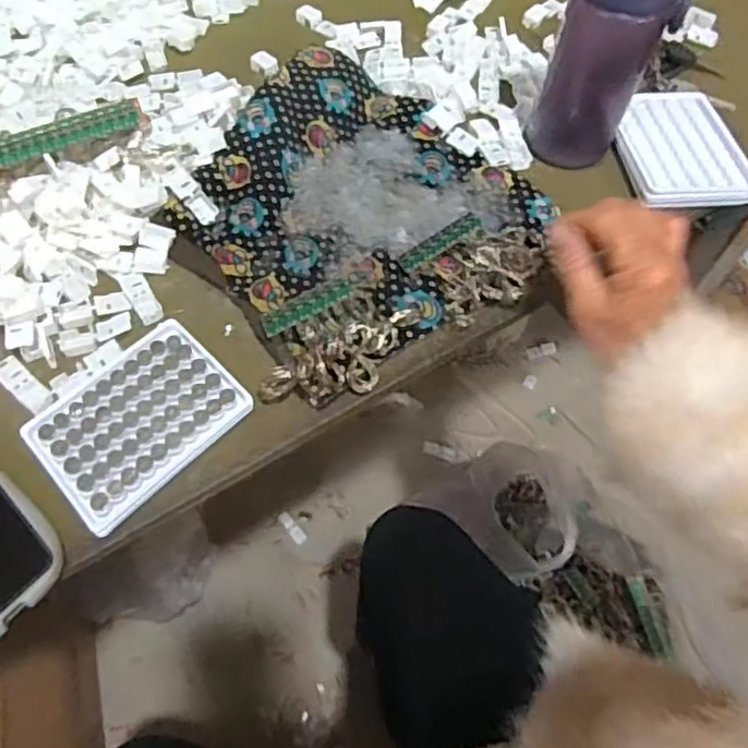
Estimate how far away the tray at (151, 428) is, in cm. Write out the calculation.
Endpoints: (58, 489), (213, 355)
Real size ≈ 13.9 cm
Apparent size = √((213 − 58)² + (489 − 355)²) = 205 px
Focal length ≈ 670 px
Depth = focal length × real size ÷ apparent size = 670 × 13.9 ÷ 205 = 45.4 cm
